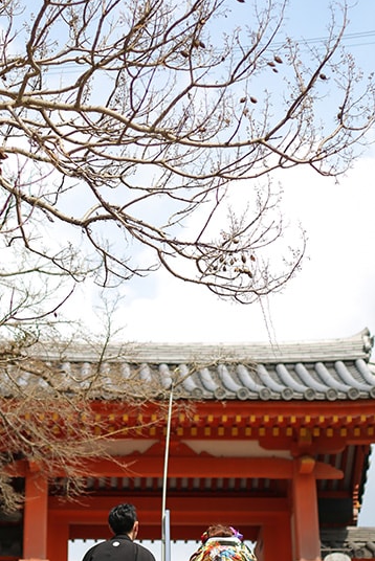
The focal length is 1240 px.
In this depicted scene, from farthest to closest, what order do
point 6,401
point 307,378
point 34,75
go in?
point 307,378 > point 6,401 > point 34,75

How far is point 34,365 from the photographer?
43.0 feet

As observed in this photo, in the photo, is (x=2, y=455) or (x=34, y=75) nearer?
(x=34, y=75)

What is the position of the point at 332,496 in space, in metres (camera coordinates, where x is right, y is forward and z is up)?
(1.92, 16.52, -2.86)

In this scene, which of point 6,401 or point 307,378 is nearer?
point 6,401

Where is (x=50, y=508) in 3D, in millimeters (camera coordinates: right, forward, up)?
(-1689, 15332, -2815)

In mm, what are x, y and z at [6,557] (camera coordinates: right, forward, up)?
(-2231, 15306, -3422)

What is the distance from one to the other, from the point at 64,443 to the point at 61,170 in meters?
6.78

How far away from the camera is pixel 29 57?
7188 mm

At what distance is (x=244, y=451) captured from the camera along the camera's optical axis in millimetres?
15167

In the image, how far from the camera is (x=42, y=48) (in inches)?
291

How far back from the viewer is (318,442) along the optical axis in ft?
49.2

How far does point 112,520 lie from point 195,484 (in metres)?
8.05

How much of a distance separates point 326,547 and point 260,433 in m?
2.20

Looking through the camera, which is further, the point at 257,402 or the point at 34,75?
the point at 257,402

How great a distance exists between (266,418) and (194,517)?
214cm

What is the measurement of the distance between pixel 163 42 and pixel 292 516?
27.9 ft

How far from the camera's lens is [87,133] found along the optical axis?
7.77 metres

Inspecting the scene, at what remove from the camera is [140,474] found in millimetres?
14931

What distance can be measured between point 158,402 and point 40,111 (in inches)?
280

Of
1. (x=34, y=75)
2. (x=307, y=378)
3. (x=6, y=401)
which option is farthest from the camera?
(x=307, y=378)

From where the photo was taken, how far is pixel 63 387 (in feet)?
42.3

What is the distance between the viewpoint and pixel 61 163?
25.6 feet
